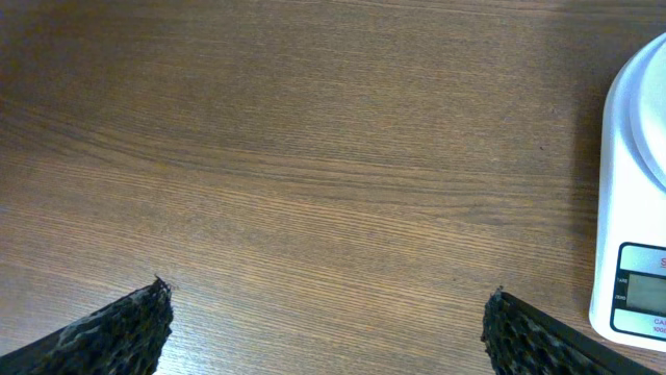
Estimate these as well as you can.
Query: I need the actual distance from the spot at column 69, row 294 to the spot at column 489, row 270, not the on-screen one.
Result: I get 33.4 centimeters.
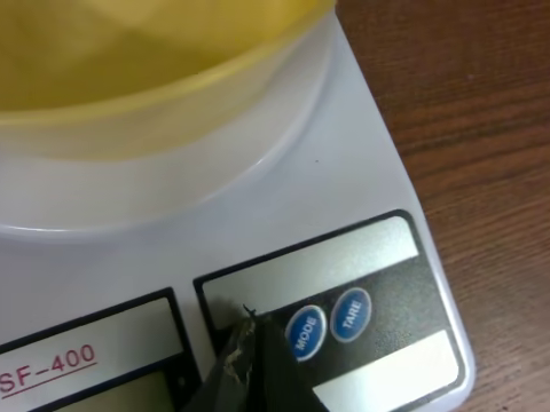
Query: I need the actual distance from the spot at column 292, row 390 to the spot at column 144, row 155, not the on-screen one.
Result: I get 6.5 centimeters.
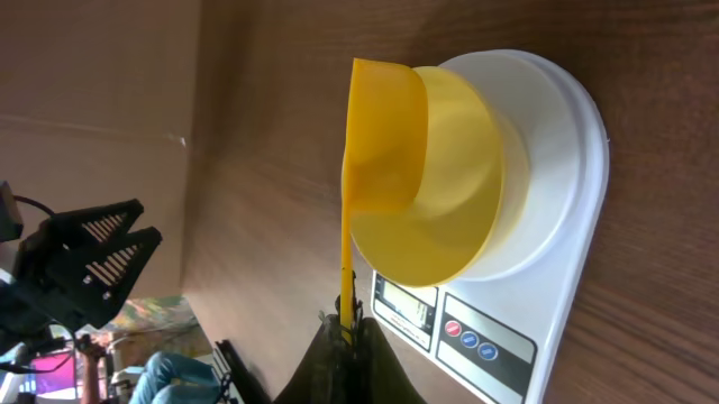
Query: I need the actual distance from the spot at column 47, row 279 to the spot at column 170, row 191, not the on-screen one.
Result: I get 64.2 centimeters.
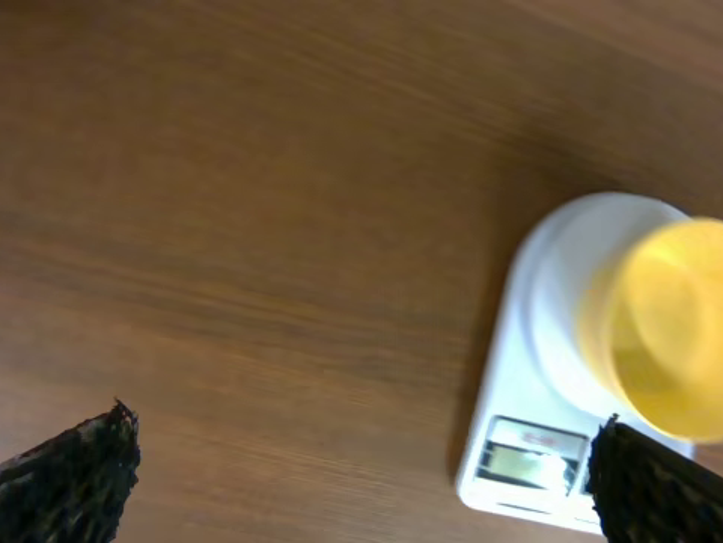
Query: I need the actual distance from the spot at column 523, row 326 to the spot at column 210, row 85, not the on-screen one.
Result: I get 24.7 centimeters.
